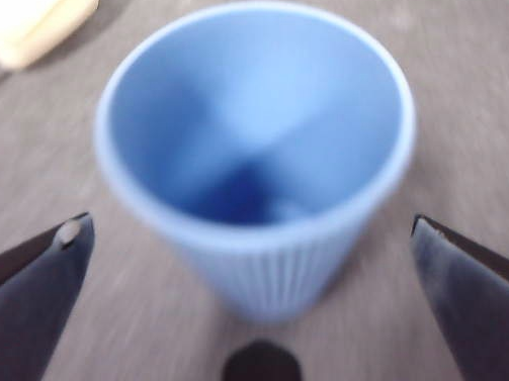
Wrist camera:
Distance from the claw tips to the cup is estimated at five centimetres.
